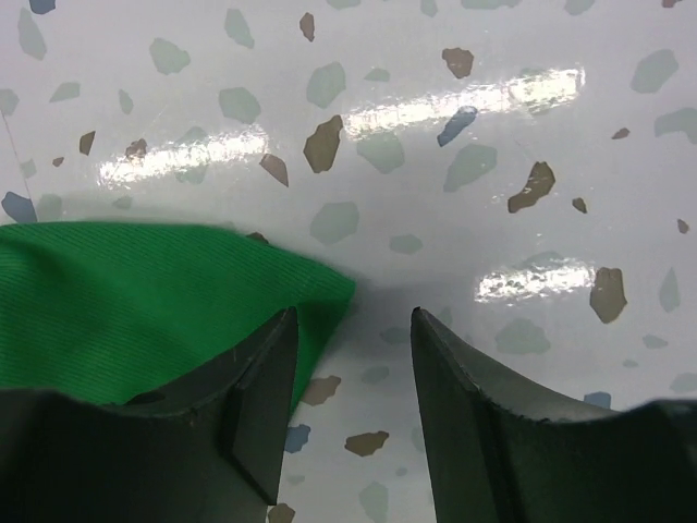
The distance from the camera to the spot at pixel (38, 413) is 3.4cm.
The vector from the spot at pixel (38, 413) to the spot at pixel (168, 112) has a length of 14.6cm.
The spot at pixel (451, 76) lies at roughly 14.1cm from the camera.
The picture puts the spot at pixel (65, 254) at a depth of 14.9cm.
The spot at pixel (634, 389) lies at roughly 15.8cm from the camera.
